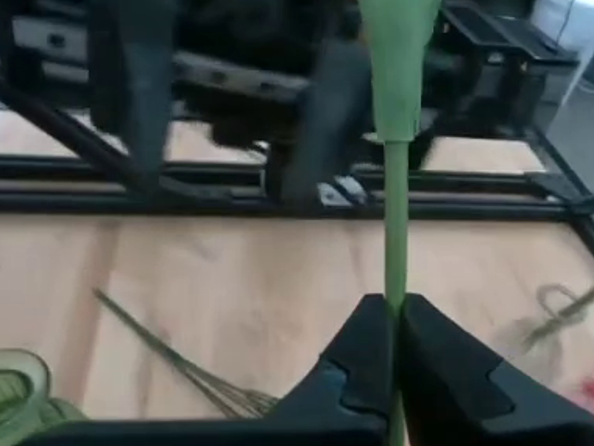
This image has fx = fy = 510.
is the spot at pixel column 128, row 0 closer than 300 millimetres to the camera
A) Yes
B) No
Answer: A
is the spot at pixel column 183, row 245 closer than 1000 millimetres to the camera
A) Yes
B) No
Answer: A
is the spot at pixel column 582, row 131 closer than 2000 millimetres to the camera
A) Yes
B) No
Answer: B
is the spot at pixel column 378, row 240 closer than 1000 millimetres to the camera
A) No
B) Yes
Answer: B
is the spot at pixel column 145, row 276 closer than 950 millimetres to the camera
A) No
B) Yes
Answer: B
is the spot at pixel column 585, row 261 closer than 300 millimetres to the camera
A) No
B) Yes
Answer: A
